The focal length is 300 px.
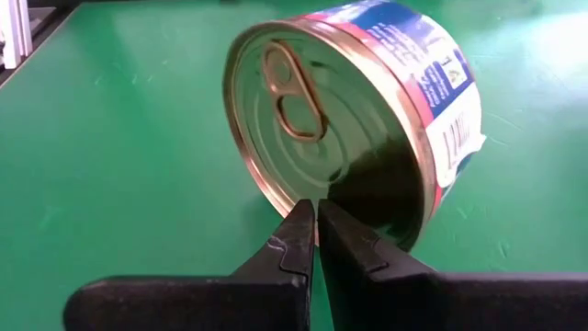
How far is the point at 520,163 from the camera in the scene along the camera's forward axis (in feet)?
0.498

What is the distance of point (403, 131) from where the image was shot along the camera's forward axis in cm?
6.9

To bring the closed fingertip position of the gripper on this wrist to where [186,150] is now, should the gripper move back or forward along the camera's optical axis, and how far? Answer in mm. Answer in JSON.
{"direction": "forward", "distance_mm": 55}

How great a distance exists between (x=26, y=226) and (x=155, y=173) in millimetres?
59

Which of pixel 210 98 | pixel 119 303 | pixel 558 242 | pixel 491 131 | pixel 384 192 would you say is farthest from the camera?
pixel 210 98

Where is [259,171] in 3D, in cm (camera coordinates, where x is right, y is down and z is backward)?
(-1.3, 0.3, -12.5)

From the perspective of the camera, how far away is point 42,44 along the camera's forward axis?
0.253 m

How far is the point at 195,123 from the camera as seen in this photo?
178 mm

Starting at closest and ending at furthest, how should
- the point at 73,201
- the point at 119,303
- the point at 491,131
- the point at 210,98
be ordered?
the point at 119,303 → the point at 73,201 → the point at 491,131 → the point at 210,98

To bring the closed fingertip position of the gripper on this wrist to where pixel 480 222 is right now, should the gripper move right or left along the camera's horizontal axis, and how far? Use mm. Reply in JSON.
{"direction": "right", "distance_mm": 72}

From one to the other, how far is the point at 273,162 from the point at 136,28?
232 millimetres

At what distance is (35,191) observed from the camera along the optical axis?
0.148 meters

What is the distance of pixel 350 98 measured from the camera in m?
0.075

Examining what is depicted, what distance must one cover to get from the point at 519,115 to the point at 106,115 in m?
0.252

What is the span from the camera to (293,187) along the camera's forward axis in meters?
0.115

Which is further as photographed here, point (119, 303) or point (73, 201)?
point (73, 201)

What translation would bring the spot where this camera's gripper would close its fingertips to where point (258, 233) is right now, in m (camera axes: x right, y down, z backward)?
(-0.025, 0.011, -0.021)

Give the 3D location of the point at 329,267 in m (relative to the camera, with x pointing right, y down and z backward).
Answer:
(0.011, 0.031, -0.089)

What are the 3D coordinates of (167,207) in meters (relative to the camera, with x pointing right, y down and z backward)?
(-0.058, 0.020, -0.140)

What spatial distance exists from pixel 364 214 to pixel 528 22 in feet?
0.907

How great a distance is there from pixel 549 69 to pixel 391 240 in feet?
0.684

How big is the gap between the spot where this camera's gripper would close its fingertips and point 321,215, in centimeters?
1.5

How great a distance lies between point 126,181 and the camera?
0.151 meters

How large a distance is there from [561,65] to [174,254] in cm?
27.6

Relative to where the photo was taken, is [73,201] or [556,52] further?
[556,52]

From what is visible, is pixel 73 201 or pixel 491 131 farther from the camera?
pixel 491 131

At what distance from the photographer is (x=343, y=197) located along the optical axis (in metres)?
0.097
